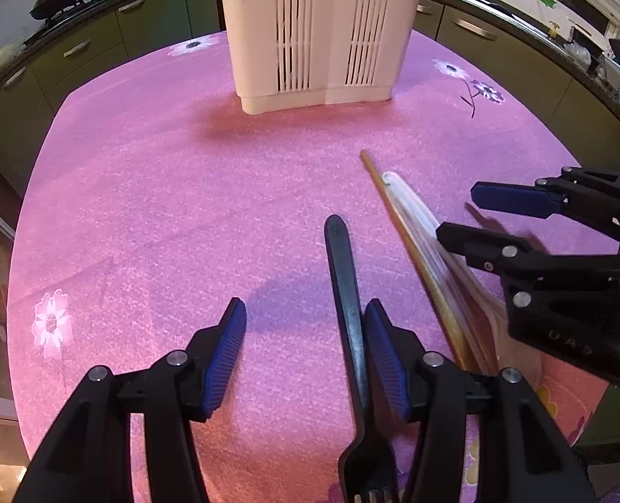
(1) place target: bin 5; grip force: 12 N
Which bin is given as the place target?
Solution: Bin 5
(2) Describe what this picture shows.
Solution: Black gripper fingers reach over a table with a pink flowered cloth, where a black fork, some other utensils and a pale slotted container sit.
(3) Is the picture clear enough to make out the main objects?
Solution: Yes, fairly clear
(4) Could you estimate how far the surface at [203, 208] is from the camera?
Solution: Approx. 15.4 cm
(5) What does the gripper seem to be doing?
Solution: It seems to be about to pick up the black fork.
